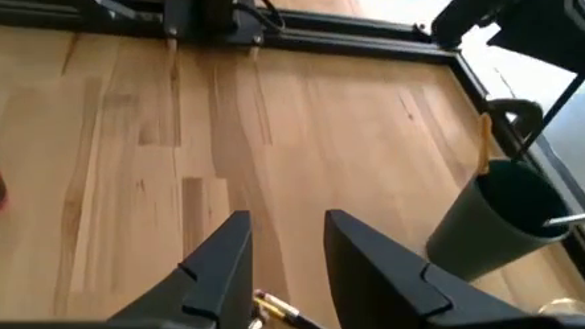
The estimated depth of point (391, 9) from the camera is 71.6 cm.
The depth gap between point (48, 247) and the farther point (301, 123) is 17.3 cm.
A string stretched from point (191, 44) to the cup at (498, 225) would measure 40.7 cm.
